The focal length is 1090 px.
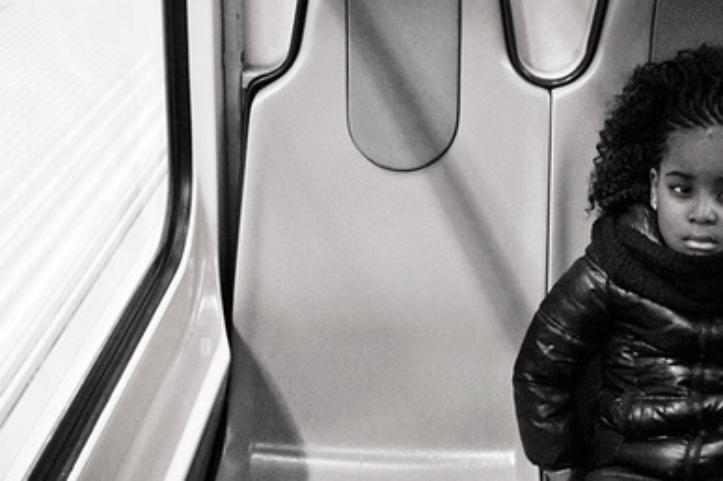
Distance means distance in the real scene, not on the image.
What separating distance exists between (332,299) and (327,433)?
26 cm

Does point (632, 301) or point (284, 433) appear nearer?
point (632, 301)

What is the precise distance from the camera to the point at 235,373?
211cm

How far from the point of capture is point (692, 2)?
1904 millimetres

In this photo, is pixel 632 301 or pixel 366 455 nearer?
pixel 632 301

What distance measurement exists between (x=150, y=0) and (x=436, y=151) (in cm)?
69

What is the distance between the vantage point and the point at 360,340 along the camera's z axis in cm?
208

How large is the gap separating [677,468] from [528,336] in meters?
0.31

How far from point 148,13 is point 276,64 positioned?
1.42 feet

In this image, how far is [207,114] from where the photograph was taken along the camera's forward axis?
2.04 m

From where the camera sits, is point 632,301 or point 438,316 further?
point 438,316

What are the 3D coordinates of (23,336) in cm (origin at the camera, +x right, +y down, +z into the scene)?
(-67, 19, 217)

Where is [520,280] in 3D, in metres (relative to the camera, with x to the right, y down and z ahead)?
(0.30, 0.07, 2.04)

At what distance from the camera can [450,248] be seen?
2031mm

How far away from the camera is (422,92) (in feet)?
6.48

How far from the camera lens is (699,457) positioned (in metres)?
1.70

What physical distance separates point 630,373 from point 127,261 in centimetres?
115

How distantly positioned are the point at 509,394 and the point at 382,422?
0.81 ft

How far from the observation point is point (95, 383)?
172 cm

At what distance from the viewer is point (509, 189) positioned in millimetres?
2005

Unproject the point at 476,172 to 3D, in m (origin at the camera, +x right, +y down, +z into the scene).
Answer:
(0.21, -0.13, 2.00)
